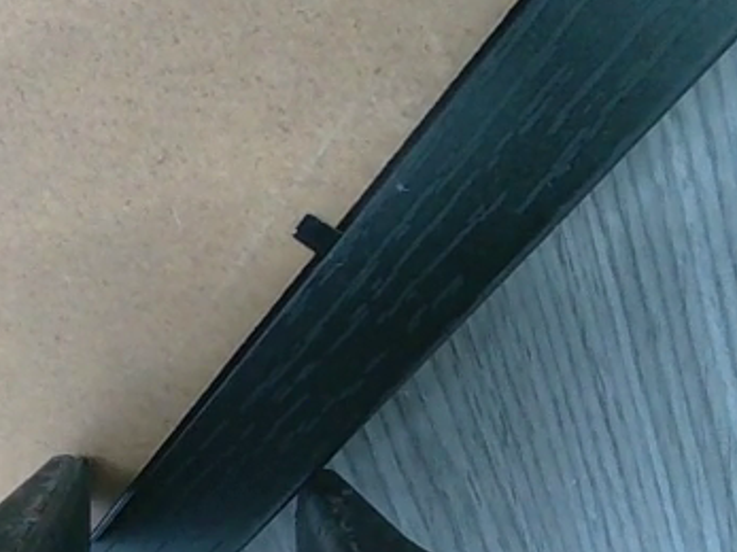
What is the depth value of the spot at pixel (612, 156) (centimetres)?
Somewhere near 11.6 centimetres.
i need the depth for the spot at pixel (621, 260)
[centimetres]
It's roughly 13.2 centimetres from the lens.
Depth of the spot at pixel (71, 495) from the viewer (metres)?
It's about 0.121 metres away.
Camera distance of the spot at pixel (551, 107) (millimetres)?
The camera is 115 millimetres from the spot at pixel (551, 107).
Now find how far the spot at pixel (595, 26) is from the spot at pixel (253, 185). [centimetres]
Roughly 4.6 centimetres in a straight line.
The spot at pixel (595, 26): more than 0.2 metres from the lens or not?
no
